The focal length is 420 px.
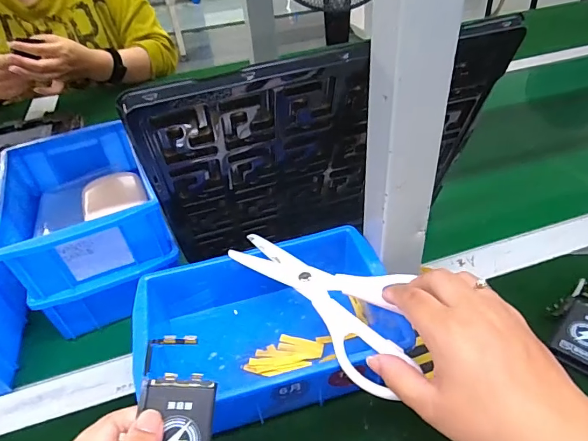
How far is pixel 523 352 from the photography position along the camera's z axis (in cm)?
21.7

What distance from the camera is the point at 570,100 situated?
131.9 centimetres

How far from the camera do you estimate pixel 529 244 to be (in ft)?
1.458

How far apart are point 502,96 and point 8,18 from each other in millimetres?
1332

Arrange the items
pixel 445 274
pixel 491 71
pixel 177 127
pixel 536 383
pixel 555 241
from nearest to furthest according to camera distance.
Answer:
pixel 536 383 < pixel 445 274 < pixel 177 127 < pixel 491 71 < pixel 555 241

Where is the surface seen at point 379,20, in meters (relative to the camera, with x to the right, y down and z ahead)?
(0.053, -0.123, 0.266)

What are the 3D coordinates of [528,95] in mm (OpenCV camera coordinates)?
(739, -390, 1339)

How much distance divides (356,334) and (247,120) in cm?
17.3

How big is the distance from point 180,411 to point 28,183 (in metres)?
0.365

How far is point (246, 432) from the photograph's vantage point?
32.0 cm

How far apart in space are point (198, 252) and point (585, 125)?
4.819ft

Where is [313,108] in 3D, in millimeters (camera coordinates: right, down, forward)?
(15, -84, 326)

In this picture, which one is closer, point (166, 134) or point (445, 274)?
point (445, 274)

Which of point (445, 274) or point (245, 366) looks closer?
point (445, 274)

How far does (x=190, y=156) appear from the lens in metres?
0.325

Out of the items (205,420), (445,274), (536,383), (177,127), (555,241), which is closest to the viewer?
(536,383)

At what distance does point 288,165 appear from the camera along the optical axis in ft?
1.213

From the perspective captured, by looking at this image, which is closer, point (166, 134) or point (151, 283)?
point (166, 134)

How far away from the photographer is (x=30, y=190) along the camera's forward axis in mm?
483

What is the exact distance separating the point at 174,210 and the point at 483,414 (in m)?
0.282

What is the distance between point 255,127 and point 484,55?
7.42 inches

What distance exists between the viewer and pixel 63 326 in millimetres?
395

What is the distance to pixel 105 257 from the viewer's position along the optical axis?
0.376 meters
